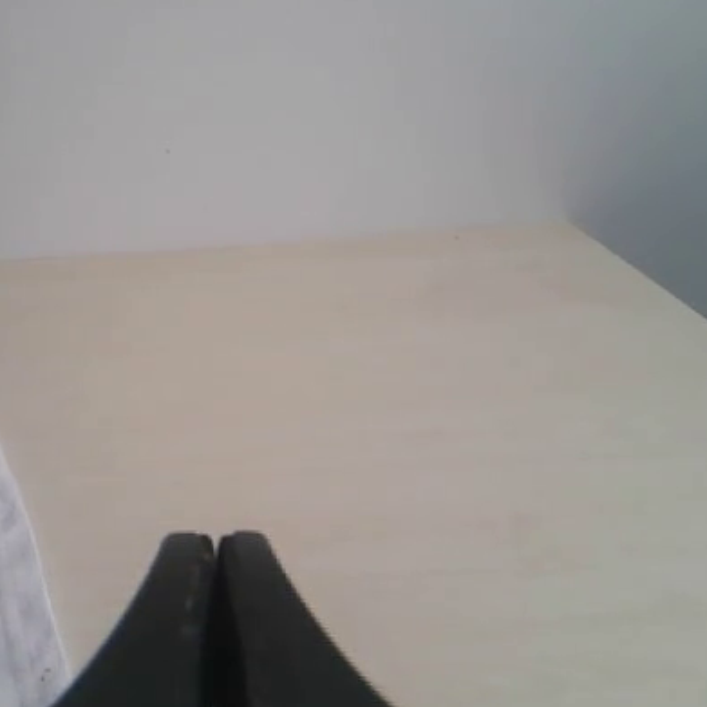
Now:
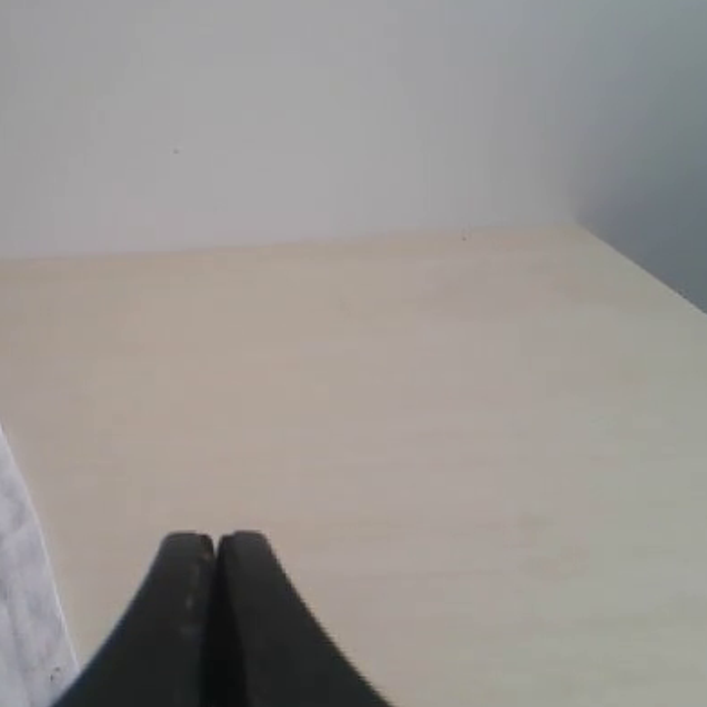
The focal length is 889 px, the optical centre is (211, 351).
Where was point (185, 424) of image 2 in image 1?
[177, 424]
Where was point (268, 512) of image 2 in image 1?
[262, 510]
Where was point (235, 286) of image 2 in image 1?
[228, 286]
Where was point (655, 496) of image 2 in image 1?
[646, 494]
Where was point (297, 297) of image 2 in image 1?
[289, 297]
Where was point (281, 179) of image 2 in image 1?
[273, 179]
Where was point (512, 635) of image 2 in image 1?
[503, 634]
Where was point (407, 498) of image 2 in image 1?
[399, 497]
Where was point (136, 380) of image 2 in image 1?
[128, 380]
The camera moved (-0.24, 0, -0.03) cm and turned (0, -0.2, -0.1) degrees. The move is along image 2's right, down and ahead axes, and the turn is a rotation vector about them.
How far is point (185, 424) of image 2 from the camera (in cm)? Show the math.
In image 1: (177, 424)
Lens distortion: small
With the camera's turn undone = (177, 424) rotated by (0, 0.2, 0.1) degrees = (180, 424)
Disparity in x = 180 − 185 = -5 px, too small to triangulate
Estimated depth ≈ 47.7 cm
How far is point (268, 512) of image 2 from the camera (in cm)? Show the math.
In image 1: (262, 510)
Lens distortion: small
With the camera's turn undone = (262, 510) rotated by (0, 0.2, 0.1) degrees = (265, 510)
Disparity in x = 265 − 268 = -3 px, too small to triangulate
Estimated depth ≈ 41.6 cm
